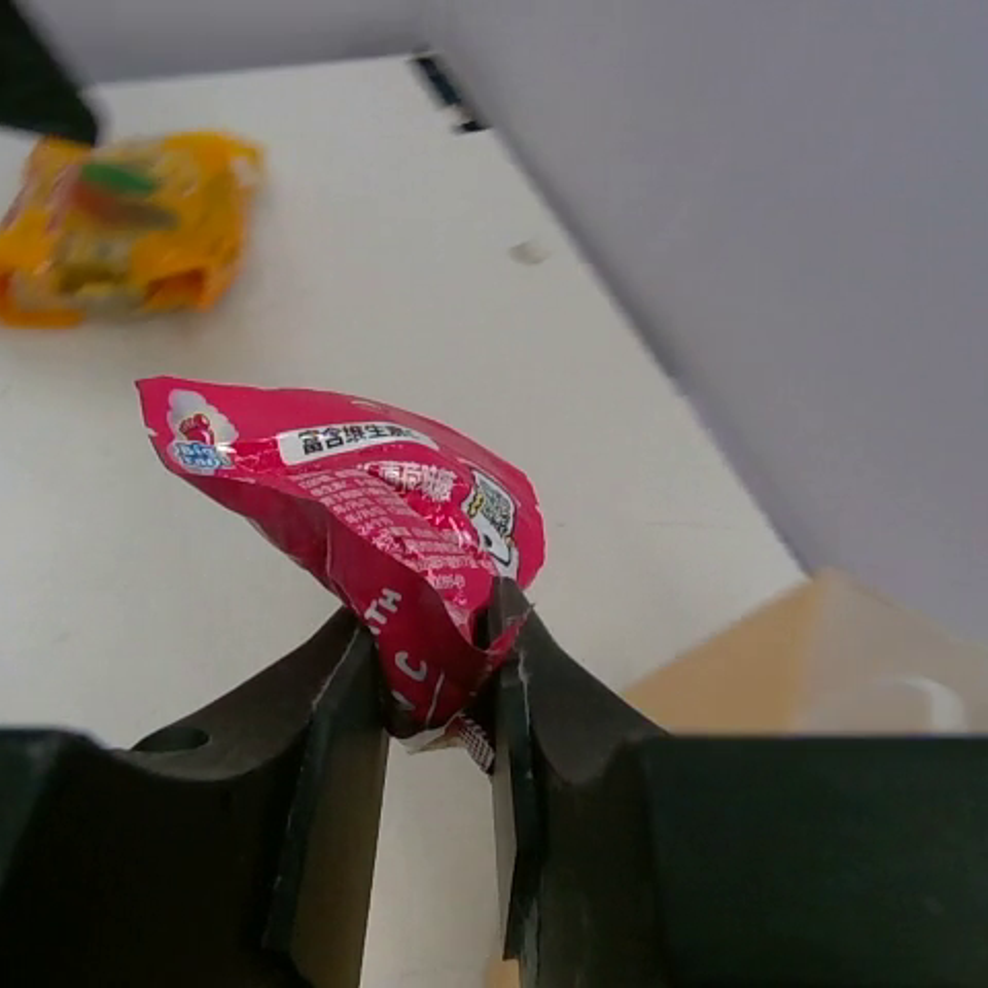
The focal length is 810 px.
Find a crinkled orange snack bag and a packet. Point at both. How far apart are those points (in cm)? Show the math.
Crinkled orange snack bag: at (128, 227), depth ≈ 50.6 cm
Packet: at (369, 492), depth ≈ 11.9 cm
Offset in the image plane ≈ 26.9 cm
Depth offset = 50.6 − 11.9 = 38.7 cm
Straight-line distance = √(offset in the image plane² + depth offset²) = √(26.9² + 38.7²) = 47.1 cm
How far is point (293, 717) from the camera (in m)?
0.082
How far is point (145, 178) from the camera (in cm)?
52.9
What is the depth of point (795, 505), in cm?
63.6
